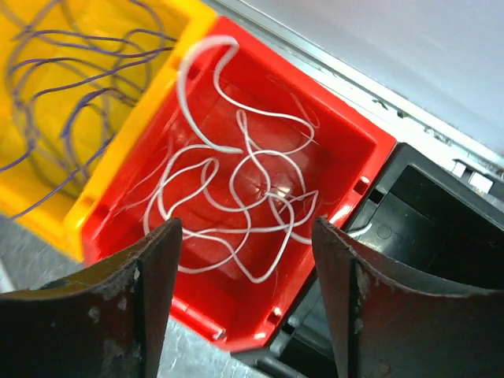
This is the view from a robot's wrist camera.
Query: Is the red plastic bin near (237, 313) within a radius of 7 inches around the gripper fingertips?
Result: yes
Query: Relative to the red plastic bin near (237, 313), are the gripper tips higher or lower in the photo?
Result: higher
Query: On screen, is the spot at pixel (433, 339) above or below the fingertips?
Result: below
